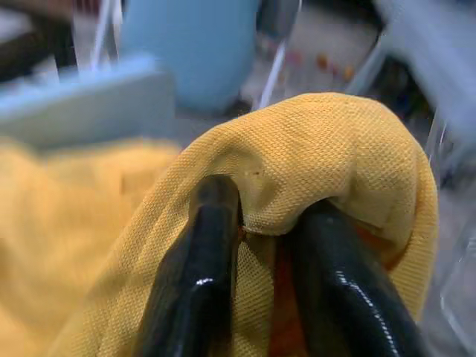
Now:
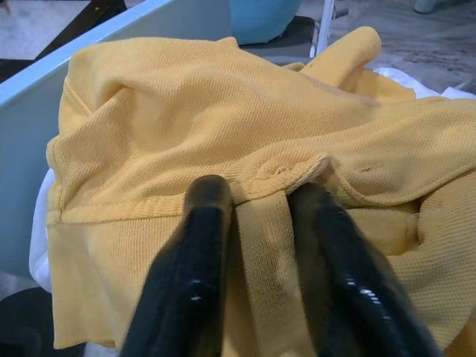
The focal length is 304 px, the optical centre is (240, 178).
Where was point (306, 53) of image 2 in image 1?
hidden
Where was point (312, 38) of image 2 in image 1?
hidden
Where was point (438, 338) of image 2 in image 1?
out of view
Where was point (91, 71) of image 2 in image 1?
[24, 168]
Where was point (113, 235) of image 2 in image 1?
out of view
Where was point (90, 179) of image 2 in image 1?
out of view
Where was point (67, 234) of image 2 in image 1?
out of view
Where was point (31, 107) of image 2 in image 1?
out of view
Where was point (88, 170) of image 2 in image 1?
out of view
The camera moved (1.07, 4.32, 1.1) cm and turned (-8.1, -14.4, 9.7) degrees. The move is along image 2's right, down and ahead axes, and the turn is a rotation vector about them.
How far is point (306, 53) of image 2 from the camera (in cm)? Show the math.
Same point in image 1: hidden, so can't triangulate
Depth ≈ 65.8 cm
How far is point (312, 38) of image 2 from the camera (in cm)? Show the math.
Same point in image 1: hidden, so can't triangulate
Depth ≈ 69.7 cm
